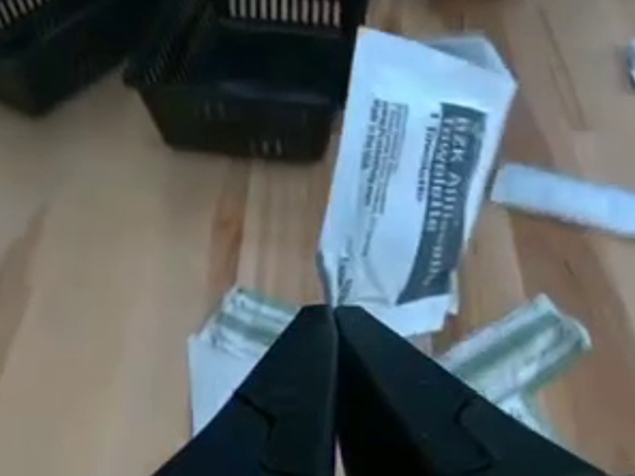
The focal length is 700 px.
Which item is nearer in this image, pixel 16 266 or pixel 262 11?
pixel 16 266

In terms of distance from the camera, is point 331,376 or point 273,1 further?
point 273,1

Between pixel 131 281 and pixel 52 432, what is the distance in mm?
78

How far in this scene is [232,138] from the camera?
14.35 inches

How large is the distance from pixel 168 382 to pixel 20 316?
0.079m

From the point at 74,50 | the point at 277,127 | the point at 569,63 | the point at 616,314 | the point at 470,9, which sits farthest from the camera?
the point at 470,9

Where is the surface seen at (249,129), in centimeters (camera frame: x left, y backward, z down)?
(3.5, -35.5, -5.6)

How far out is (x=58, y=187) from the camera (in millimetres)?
363

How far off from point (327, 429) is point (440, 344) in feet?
0.800

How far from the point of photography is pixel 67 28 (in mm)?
374

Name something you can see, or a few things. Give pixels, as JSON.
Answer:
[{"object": "white packet", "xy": [417, 196]}]

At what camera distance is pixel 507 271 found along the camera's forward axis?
0.333 meters

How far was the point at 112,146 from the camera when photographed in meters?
0.384

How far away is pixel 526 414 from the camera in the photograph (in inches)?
11.18

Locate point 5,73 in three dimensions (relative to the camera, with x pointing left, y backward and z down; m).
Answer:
(0.173, -0.370, -0.091)

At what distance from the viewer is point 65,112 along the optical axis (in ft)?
1.321

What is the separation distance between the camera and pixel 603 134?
15.66 inches

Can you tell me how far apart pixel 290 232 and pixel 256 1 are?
192 mm
